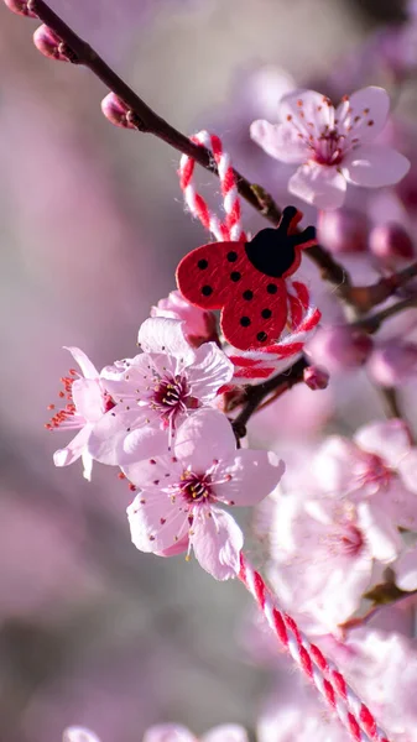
Query: How wide is the cherry blossom flower at [198, 492] where the fingers would close on it? (in centimeters) Roughly is fine.
Result: ~2 centimetres
Query: Length of the blossom cluster at [170, 439]? (in centimeters) Roughly is fine.
Result: ~4 centimetres
Query: Measure how far the cherry blossom flower at [198, 492] and the decorative ladybug ornament at [248, 281] are from each other. (in centimeters) Roughly is fine.
Result: ~3 centimetres
Query: would the decorative ladybug ornament be more than 3 centimetres across
Answer yes or no.
Result: no
Query: how long the pink blossom petal at [217, 542] in real life
(in centimeters) Roughly is fine.
Result: ~1 centimetre
Query: Does the pink blossom petal at [217, 542] measure less than 2 centimetres from side to side? Answer yes or no.
Result: yes
